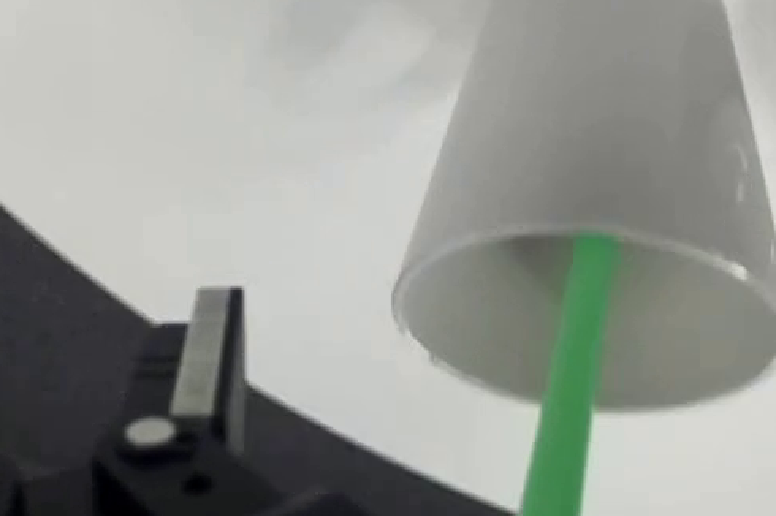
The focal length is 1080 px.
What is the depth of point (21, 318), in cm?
237.0
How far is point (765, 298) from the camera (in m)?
0.221
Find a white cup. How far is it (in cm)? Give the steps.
Location: (597, 143)
Edges: (422, 210), (755, 139)
Size in pixels = sqrt((755 - 422)^2 + (210 - 139)^2) = 340 px
True size ≈ 7.7 cm
Depth = focal length * true size / size in pixels = 1080 * 7.7 / 340 = 24.5 cm
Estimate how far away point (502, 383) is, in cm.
28.3
